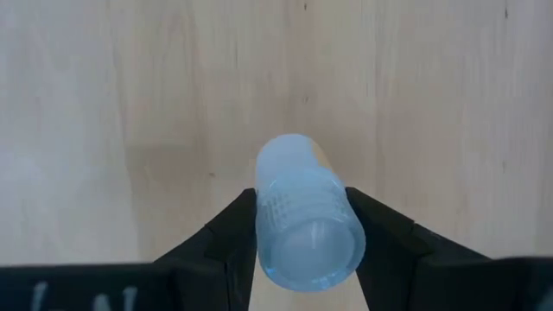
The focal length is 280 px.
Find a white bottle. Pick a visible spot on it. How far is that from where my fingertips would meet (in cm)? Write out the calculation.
Where the fingertips would meet: pixel (303, 202), depth ≈ 10.9 cm
White bottle: pixel (308, 225), depth ≈ 7.7 cm
Ahead = object depth - fingertip depth = 7.7 - 10.9 = -3.2 cm
Right of the fingertips ≈ -0.2 cm
Down from the fingertips ≈ 0.1 cm
Straight-line distance = √(ahead² + right² + down²) = √((-3.2)² + (-0.2)² + 0.1²) = 3.2 cm
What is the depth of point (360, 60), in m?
0.149
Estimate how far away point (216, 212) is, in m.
0.167
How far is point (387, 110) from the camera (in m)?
0.153
